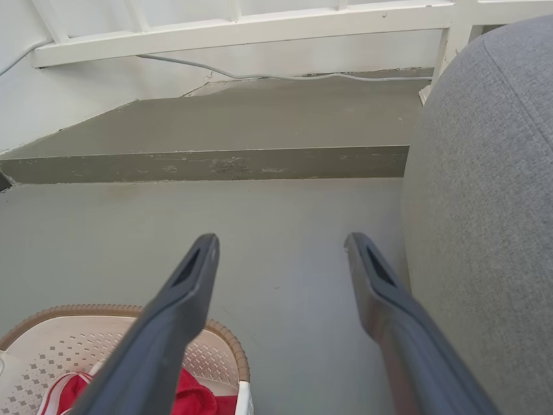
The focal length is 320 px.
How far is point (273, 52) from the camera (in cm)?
81.8
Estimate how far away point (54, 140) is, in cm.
76.9
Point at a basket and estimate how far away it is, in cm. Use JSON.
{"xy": [68, 337], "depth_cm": 37.6}
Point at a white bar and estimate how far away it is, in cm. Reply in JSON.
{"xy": [409, 16], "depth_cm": 54.5}
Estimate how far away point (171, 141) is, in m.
0.693
